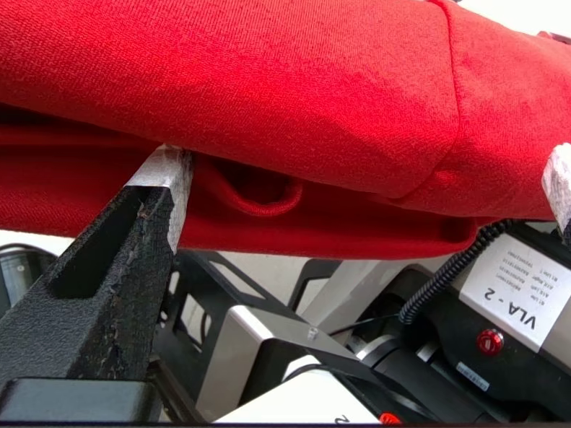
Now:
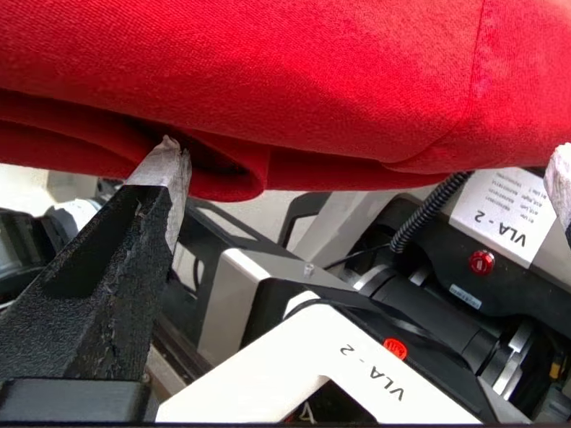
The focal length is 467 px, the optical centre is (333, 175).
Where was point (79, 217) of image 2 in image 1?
hidden
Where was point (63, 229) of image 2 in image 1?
hidden
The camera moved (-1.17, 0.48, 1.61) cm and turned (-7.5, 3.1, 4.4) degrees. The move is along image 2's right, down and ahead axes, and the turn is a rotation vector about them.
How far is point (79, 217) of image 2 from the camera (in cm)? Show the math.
Same point in image 1: hidden, so can't triangulate
Estimated depth ≈ 47.1 cm
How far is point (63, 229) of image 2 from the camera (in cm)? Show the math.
Same point in image 1: hidden, so can't triangulate
Estimated depth ≈ 47.0 cm
